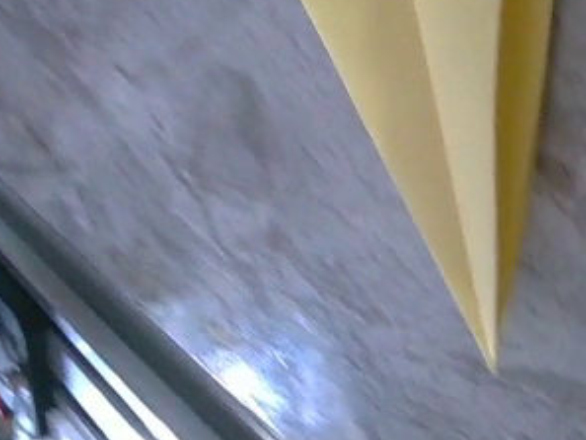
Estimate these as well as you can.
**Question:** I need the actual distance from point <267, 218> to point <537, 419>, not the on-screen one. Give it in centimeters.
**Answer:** Estimated: 7 centimeters.

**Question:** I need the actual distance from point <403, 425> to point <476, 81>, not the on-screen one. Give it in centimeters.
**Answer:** Estimated: 7 centimeters.

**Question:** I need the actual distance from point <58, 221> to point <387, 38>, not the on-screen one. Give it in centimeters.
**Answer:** Estimated: 18 centimeters.

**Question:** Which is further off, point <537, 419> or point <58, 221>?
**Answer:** Looks like point <58, 221>.

